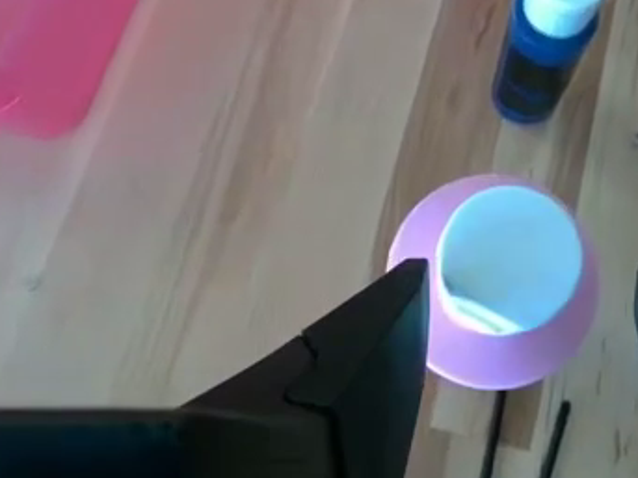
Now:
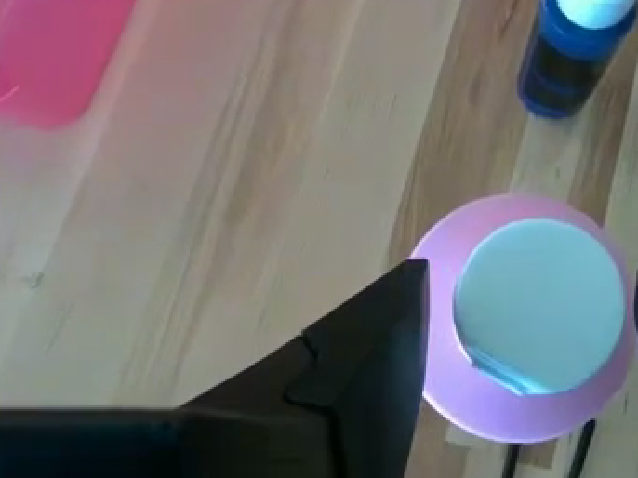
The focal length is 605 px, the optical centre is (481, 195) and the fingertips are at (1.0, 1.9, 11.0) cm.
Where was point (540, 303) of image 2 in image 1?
[515, 258]
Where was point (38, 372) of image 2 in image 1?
[36, 372]
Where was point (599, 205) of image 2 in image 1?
[570, 203]
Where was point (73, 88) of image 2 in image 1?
[71, 98]
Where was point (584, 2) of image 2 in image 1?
[550, 14]
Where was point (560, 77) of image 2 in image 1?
[531, 84]
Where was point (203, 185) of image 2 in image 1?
[196, 188]
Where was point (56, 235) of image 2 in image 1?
[53, 239]
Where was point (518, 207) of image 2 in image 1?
[489, 181]
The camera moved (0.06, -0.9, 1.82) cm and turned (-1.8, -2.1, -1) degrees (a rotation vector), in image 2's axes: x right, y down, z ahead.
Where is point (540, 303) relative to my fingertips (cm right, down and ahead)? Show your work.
In image 1: (515, 258)
Lens distortion: small
Corrected for the turn = (515, 258) rotated by (1.8, 2.1, 1) degrees = (536, 240)
Parallax in y = 240 - 303 = -63 px
Pixels from centre = 240 - 195 = 45 px
Depth = (focal length × move down - pixels from centre × move ahead) / parallax = (605 × (-0.9) - 45 × 1.82) / (-63) = (-544.5 - 81.9) / (-63) = -626.4 / (-63) = 9.9 cm
Right of the camera = (x - centre x) × depth / focal length = (540 - 481) × 9.9 / 605 = 1.0 cm
Down from the camera = (y - centre y) × depth / focal length = (303 - 195) × 9.9 / 605 = 1.8 cm
Offset = (right, down, depth) - fingertips = (1.0, 1.8, 9.9) - (1.0, 1.9, 11.0) = (0.0, -0.1, -1.1) cm
Would closing now pinch that exact spot? yes
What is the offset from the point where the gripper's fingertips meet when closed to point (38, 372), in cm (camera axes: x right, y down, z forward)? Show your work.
In image 1: (36, 372)
Lens distortion: small
Corrected for the turn = (36, 372) rotated by (1.8, 2.1, 1) degrees = (70, 340)
Parallax in x = 70 - 38 = 32 px
Pixels from centre = 70 - 481 = -411 px
Depth = (focal length × move right - pixels from centre × move ahead) / parallax = (605 × 0.06 - (-411) × 1.82) / 32 = (36.3 - (-748.02)) / 32 = 784.32 / 32 = 24.5 cm
Right of the camera ≈ -18.2 cm
Down from the camera ≈ 7.3 cm
Offset = (right, down, depth) - fingertips = (-18.2, 7.3, 24.5) - (1.0, 1.9, 11.0) = (-19.2, 5.4, 13.5) cm
Would closing now pinch that exact spot? no
